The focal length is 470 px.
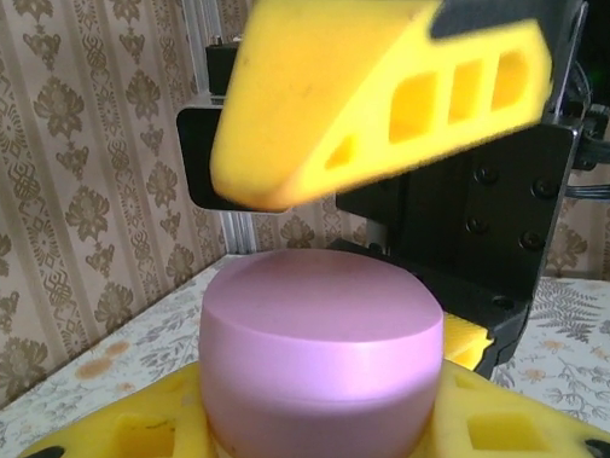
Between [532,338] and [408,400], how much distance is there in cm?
50.5

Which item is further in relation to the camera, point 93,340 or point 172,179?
point 172,179

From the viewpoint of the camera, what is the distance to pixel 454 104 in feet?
0.260

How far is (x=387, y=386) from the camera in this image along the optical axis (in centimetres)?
6.2

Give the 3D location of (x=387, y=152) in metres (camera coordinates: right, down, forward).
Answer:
(0.013, -0.012, 0.071)

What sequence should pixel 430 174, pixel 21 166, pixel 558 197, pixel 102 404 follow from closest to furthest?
pixel 558 197
pixel 430 174
pixel 102 404
pixel 21 166

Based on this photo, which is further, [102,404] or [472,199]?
[102,404]

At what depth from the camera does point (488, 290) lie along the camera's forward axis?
0.141 m

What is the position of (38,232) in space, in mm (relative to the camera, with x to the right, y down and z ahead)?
(-312, 4, 552)

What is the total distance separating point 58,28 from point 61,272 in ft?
0.968

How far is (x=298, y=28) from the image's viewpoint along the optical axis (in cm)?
6.9

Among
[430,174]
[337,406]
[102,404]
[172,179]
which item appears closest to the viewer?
[337,406]

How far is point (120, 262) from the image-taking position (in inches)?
26.07

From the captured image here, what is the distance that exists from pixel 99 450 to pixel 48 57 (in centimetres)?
61.0

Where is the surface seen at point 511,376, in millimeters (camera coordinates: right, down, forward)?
(200, 143, 453)

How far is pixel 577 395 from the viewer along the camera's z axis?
16.35 inches

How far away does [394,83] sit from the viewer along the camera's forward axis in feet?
0.214

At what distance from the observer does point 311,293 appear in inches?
2.95

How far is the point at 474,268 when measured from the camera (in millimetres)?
143

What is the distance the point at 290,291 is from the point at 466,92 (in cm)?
4.4

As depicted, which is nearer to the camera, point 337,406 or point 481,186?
point 337,406

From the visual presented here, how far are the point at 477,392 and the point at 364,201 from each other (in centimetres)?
9.3
